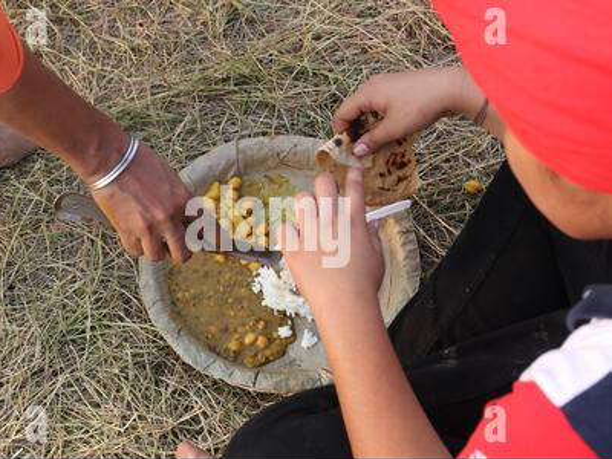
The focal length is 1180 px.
the silver bangle at [118, 166] distance to camera - 104 centimeters.
width across the piece of flatbread at [377, 166] - 9 centimeters.
the piece of flatbread at [377, 166] depth - 109 centimeters.
